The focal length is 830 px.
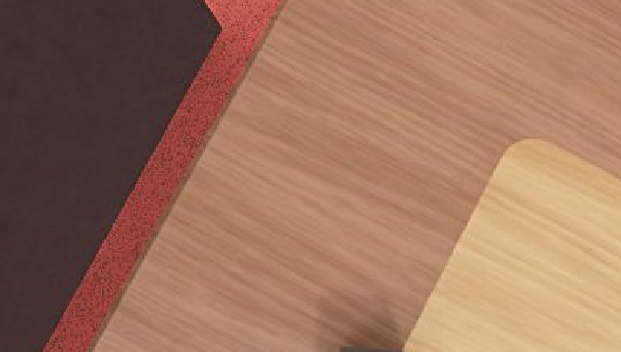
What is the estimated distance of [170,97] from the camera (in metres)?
0.89

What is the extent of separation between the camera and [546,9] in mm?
227

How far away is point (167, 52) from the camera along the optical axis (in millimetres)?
788

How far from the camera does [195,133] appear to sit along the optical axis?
0.94 metres

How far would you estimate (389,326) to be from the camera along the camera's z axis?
0.23 metres
